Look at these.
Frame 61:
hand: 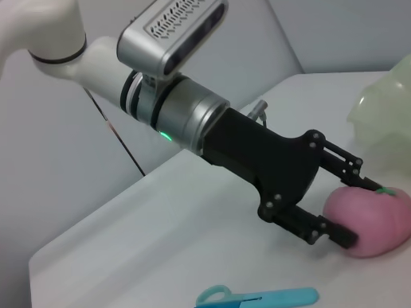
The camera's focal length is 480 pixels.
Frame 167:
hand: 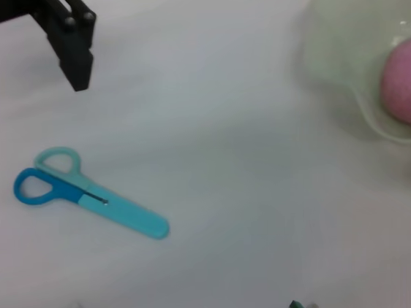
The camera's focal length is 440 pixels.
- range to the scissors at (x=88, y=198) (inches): 12.3
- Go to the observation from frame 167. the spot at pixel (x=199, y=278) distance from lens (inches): 11.0
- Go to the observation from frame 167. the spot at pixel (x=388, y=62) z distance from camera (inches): 12.6
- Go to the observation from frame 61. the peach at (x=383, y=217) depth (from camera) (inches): 14.5
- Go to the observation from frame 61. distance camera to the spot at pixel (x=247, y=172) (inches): 15.2
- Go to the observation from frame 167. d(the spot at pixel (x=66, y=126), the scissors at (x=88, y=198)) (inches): 3.2
